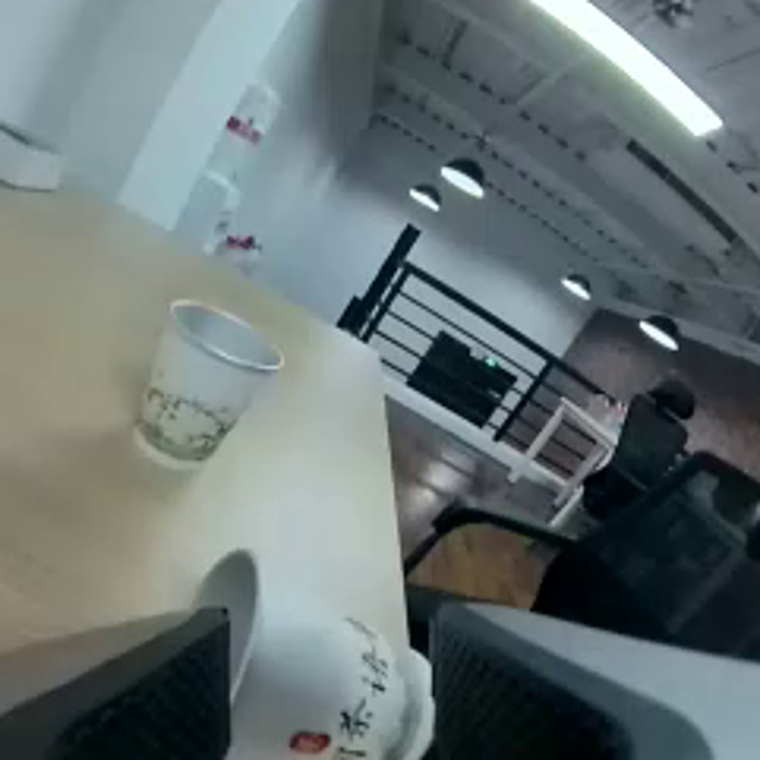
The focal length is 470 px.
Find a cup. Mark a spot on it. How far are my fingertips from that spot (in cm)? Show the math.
Where the fingertips would meet: pixel (346, 580), depth ~ 11.0 cm
Cup: pixel (216, 357), depth ~ 25.8 cm
Forward = object depth - fingertip depth = 25.8 - 11.0 = 14.8 cm
Right of the fingertips ~ -6.2 cm
Down from the fingertips ~ -5.6 cm
Straight-line distance = sqrt(forward**2 + right**2 + down**2) = sqrt(14.8**2 + (-6.2)**2 + (-5.6)**2) = 17.0 cm
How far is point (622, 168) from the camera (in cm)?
359.3
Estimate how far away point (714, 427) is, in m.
3.657
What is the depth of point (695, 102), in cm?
173.1
